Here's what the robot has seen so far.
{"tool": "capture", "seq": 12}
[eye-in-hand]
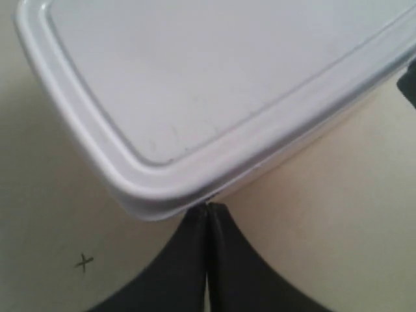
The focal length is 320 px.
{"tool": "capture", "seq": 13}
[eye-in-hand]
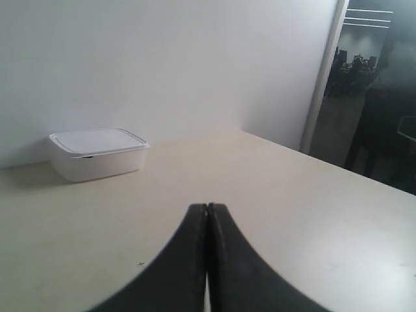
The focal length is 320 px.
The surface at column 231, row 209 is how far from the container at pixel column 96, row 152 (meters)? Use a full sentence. The container at pixel column 96, row 152 and the surface at column 231, row 209 sit about 0.284 m from each other.
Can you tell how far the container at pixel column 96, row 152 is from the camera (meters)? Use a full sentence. The distance between the lens and the container at pixel column 96, row 152 is 0.627 m.
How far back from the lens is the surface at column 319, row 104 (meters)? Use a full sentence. In this image, the depth of the surface at column 319, row 104 is roughly 1.502 m.
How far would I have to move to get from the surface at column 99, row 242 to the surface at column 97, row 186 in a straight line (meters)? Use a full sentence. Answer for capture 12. The 3D distance between the surface at column 99, row 242 and the surface at column 97, row 186 comes to 0.030 m.
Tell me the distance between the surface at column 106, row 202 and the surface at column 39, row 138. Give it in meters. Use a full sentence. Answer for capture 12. The estimated distance from the surface at column 39, row 138 to the surface at column 106, row 202 is 0.059 m.
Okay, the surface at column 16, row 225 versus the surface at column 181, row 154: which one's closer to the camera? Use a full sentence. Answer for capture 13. Between the surface at column 16, row 225 and the surface at column 181, row 154, the one closer to the camera is the surface at column 16, row 225.
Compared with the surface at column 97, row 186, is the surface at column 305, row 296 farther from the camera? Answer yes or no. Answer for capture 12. No.
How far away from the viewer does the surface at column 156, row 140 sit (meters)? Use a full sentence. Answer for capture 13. The surface at column 156, row 140 sits 0.899 m from the camera.
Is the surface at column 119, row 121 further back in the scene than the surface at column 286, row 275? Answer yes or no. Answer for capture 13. Yes.
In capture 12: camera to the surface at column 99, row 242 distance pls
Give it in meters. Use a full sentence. The scene depth at the surface at column 99, row 242 is 0.165 m.
